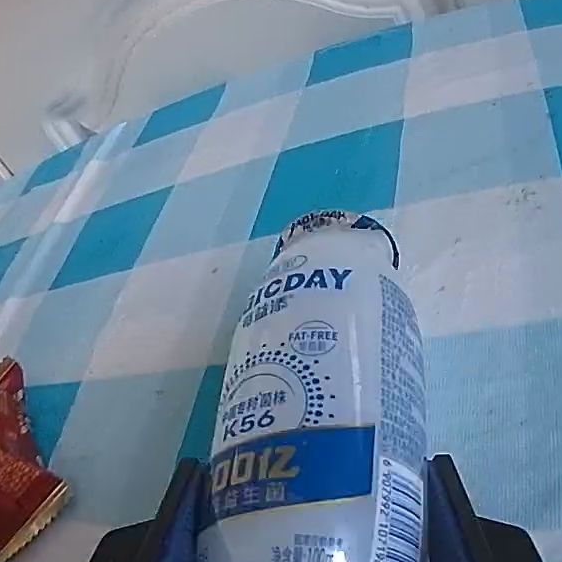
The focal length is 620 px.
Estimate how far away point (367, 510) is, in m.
0.09
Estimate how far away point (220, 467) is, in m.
0.10
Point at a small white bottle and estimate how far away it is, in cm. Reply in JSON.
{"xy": [310, 549], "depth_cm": 9.0}
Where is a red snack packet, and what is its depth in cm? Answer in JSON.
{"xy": [16, 495], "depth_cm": 17.3}
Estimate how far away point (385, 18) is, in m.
0.31
